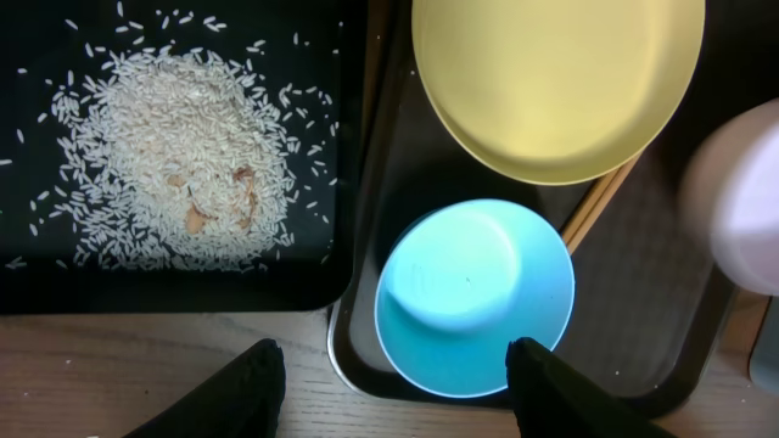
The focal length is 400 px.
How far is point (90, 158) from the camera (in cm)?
21.5
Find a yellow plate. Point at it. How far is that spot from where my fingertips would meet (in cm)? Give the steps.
Where the fingertips would meet: pixel (388, 359), depth ≈ 9.5 cm
Yellow plate: pixel (555, 74), depth ≈ 25.3 cm
Forward = object depth - fingertip depth = 25.3 - 9.5 = 15.8 cm
Right of the fingertips ≈ 10.6 cm
Down from the fingertips ≈ -12.7 cm
Total distance = √(forward² + right² + down²) = √(15.8² + 10.6² + (-12.7)²) = 22.9 cm
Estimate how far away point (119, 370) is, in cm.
24.5
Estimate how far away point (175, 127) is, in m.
0.215
